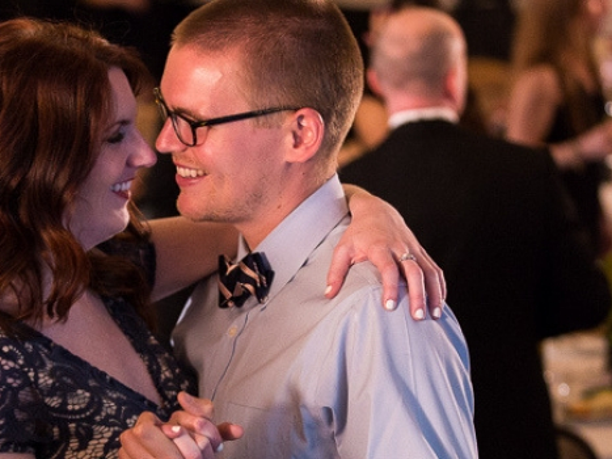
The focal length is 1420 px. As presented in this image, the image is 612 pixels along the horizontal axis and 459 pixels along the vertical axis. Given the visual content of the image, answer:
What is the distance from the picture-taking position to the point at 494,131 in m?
6.70

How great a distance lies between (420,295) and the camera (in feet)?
5.15

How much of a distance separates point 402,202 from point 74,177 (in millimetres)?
975

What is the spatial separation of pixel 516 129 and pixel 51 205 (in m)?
3.25

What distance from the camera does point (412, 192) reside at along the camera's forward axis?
252 centimetres

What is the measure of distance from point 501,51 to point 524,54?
4626 millimetres

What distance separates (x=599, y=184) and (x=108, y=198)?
163 inches

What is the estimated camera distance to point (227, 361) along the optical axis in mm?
1768

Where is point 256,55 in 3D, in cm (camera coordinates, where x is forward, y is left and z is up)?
(164, 6, 20)

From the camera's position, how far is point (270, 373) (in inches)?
65.0

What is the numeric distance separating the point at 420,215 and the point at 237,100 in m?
0.91

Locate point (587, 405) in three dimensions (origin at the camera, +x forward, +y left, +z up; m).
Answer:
(2.92, -0.58, -0.36)

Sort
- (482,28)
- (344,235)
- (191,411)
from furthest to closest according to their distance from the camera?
1. (482,28)
2. (344,235)
3. (191,411)

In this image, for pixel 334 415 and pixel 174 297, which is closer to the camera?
pixel 334 415

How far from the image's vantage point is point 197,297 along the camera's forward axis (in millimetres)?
2015

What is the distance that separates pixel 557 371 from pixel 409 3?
938mm

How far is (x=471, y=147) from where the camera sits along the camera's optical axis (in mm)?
2561

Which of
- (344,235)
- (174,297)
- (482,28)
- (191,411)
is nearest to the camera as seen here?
(191,411)

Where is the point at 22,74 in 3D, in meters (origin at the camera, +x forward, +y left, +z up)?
(1.61, 0.32, 0.18)

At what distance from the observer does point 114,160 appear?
1700 mm

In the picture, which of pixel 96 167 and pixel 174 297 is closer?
pixel 96 167

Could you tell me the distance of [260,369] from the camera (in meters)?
1.67
